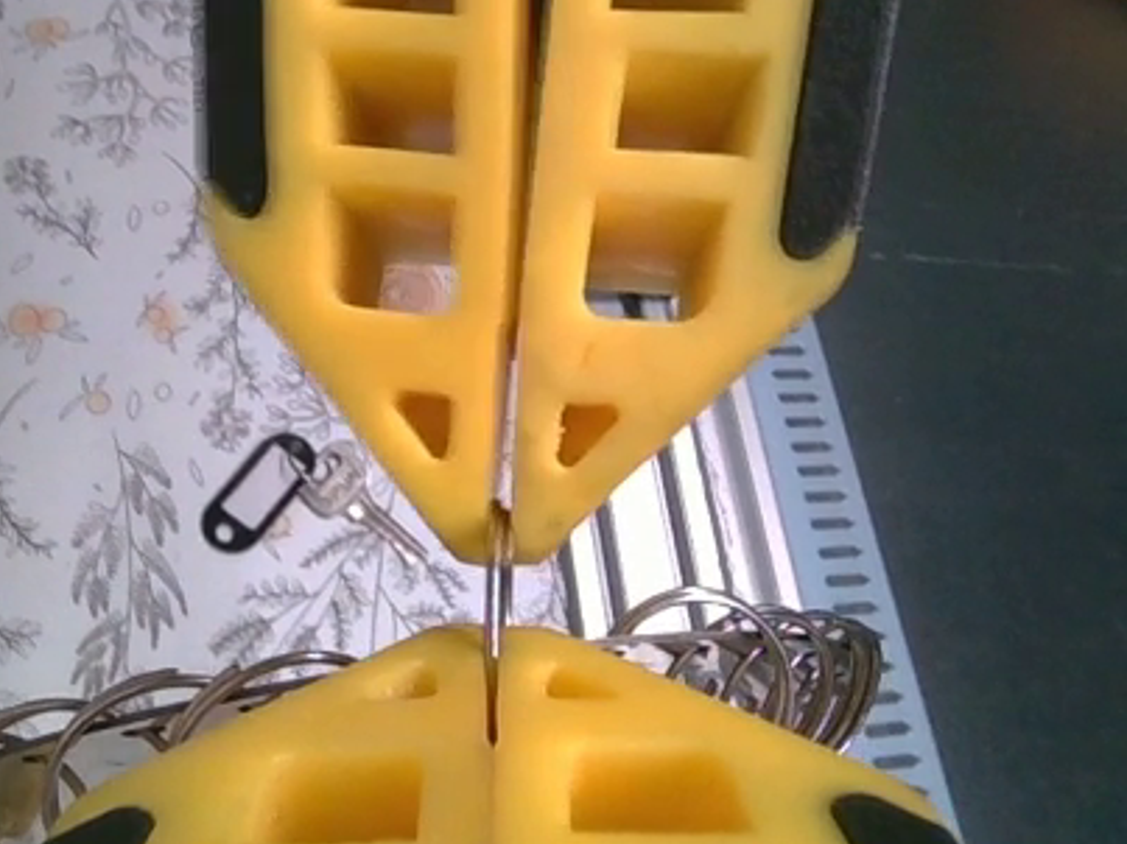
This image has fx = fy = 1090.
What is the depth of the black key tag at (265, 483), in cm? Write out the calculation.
Actual size ≈ 4.8 cm
Opposite edges: (213, 546), (303, 439)
Size in the image = √((303 − 213)² + (546 − 439)²) = 140 px
Depth = focal length × actual size ÷ size in the image = 1090 × 4.8 ÷ 140 = 37.4 cm
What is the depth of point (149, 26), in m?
0.478
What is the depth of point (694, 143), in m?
0.095
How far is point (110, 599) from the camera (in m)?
0.357
